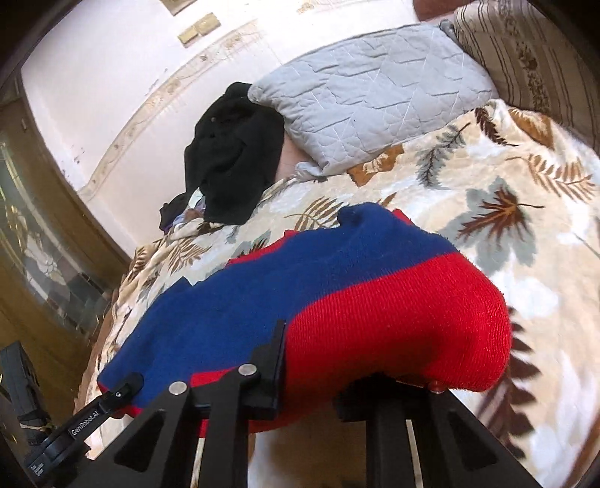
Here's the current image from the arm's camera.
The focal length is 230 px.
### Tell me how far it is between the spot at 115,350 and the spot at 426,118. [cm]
approx. 82.5 cm

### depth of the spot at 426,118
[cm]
approx. 34.2 cm

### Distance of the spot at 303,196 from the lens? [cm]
approx. 44.2 cm

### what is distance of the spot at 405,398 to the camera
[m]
approx. 0.063 m

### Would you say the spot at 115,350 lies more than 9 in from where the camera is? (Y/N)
Y

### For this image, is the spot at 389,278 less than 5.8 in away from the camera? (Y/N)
Y

